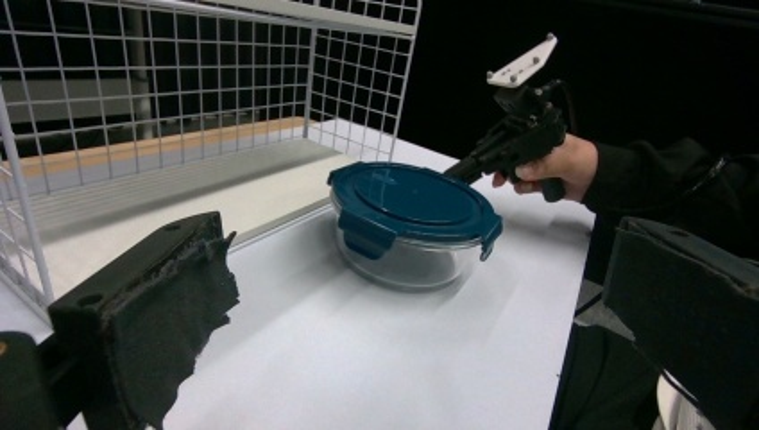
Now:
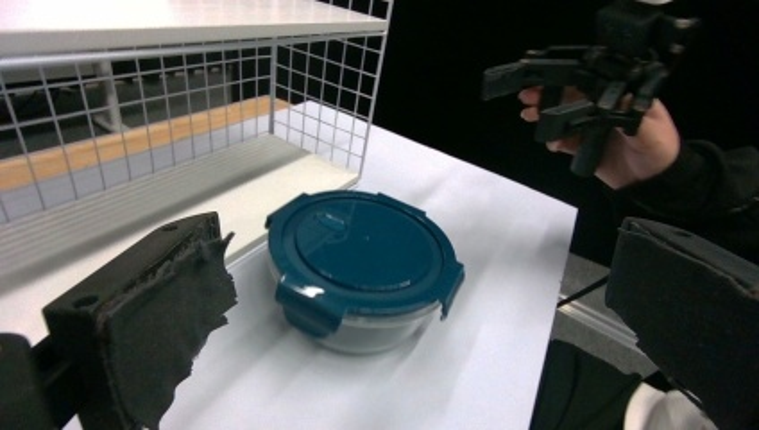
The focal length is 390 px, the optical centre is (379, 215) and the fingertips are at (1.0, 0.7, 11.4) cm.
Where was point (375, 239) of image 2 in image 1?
[422, 192]
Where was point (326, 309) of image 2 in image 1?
[383, 227]
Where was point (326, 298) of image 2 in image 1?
[383, 222]
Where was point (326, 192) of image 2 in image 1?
[377, 162]
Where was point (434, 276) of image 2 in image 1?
[475, 220]
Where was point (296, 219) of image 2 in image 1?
[351, 176]
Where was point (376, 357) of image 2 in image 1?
[422, 295]
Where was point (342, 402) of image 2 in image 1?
[392, 323]
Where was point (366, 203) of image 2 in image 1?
[412, 171]
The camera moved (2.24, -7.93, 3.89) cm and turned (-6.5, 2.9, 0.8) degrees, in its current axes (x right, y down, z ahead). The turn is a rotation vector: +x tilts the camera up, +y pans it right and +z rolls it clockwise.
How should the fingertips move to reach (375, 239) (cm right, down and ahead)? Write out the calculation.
Match in image 1: (422, 192)
Lens distortion: small
Without the rotation = (422, 192) rotated by (6.5, -2.9, -0.8) degrees = (402, 147)
Shift in y = 147 - 239 = -92 px
Pixels from centre = 147 - 215 = -68 px
Depth = (focal length * move down - pixels from centre * move ahead) / shift = (390 * (-7.93) - (-68) * 3.89) / (-92) = (-3092.7 - (-264.52)) / (-92) = -2828.18 / (-92) = 30.7 cm
Right of the camera = (x - centre x) * depth / focal length = (375 - 379) * 30.7 / 390 = -0.3 cm
Down from the camera = (y - centre y) * depth / focal length = (239 - 215) * 30.7 / 390 = 1.9 cm
Offset = (right, down, depth) - fingertips = (-0.3, 1.9, 30.7) - (1.0, 0.7, 11.4) = (-1.3, 1.2, 19.3) cm
Would closing now pinch that exact spot? no
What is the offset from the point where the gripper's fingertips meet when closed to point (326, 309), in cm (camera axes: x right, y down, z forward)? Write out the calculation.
Match in image 1: (383, 227)
Lens distortion: small
Without the rotation = (383, 227) rotated by (6.5, -2.9, -0.8) degrees = (363, 183)
Shift in y = 183 - 309 = -126 px
Pixels from centre = 183 - 215 = -32 px
Depth = (focal length * move down - pixels from centre * move ahead) / shift = (390 * (-7.93) - (-32) * 3.89) / (-126) = (-3092.7 - (-124.48)) / (-126) = -2968.22 / (-126) = 23.6 cm
Right of the camera = (x - centre x) * depth / focal length = (326 - 379) * 23.6 / 390 = -3.2 cm
Down from the camera = (y - centre y) * depth / focal length = (309 - 215) * 23.6 / 390 = 5.7 cm
Offset = (right, down, depth) - fingertips = (-3.2, 5.7, 23.6) - (1.0, 0.7, 11.4) = (-4.2, 5.0, 12.2) cm
Would closing now pinch that exact spot? no
